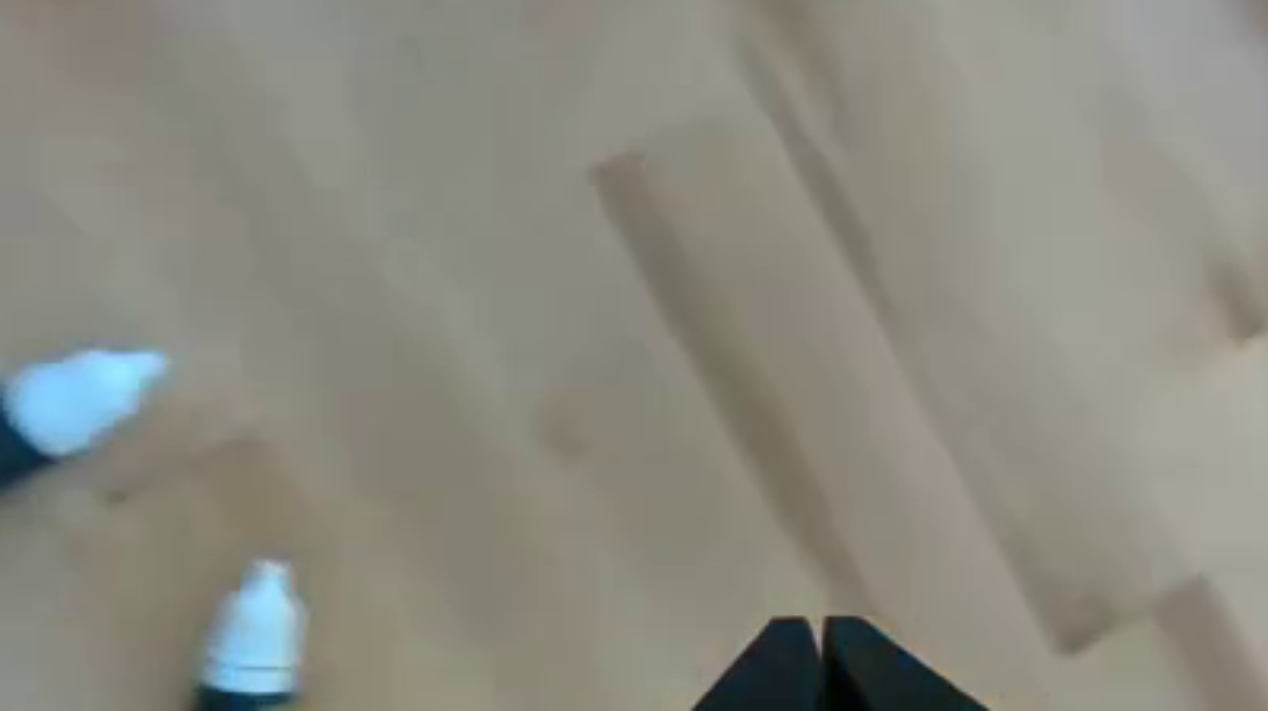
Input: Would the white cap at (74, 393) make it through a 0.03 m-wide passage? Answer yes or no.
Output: yes
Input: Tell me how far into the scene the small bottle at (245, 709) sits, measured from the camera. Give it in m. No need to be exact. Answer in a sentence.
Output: The small bottle at (245, 709) has a depth from the camera of 0.20 m.
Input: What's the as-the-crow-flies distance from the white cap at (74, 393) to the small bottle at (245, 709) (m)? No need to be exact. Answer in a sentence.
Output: The direct distance between the white cap at (74, 393) and the small bottle at (245, 709) works out to 0.07 m.
